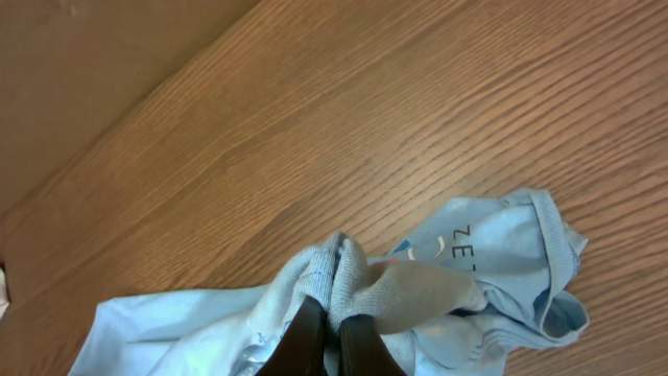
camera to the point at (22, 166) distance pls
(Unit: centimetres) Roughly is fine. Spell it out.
Forty-nine centimetres
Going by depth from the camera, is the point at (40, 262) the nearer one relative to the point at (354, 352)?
No
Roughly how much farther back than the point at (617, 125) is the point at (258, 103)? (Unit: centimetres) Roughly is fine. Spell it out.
Thirteen centimetres
